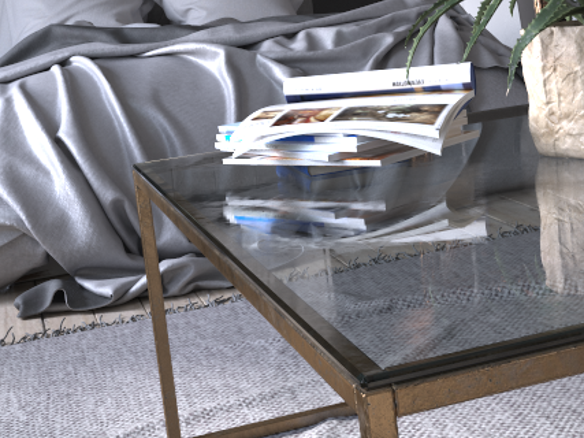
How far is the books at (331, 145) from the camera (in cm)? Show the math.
Opposite edges: (216, 136), (475, 138)
Real size ≈ 41.5 cm
Apparent size = √((475 − 216)² + (138 − 136)²) = 259 px
Focal length ≈ 1210 px
Depth = focal length × real size / apparent size = 1210 × 41.5 / 259 = 193.9 cm
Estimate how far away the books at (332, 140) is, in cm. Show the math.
Opposite edges: (215, 140), (475, 137)
Real size ≈ 41.3 cm
Apparent size = √((475 − 215)² + (140 − 137)²) = 260 px
Depth = focal length × real size / apparent size = 1210 × 41.3 / 260 = 192.2 cm
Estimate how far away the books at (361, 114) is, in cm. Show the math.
Opposite edges: (220, 128), (466, 108)
Real size ≈ 38.4 cm
Apparent size = √((466 − 220)² + (128 − 108)²) = 247 px
Depth = focal length × real size / apparent size = 1210 × 38.4 / 247 = 188.1 cm
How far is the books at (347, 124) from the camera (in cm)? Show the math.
Opposite edges: (234, 127), (464, 125)
Real size ≈ 37.0 cm
Apparent size = √((464 − 234)² + (127 − 125)²) = 230 px
Depth = focal length × real size / apparent size = 1210 × 37.0 / 230 = 194.7 cm
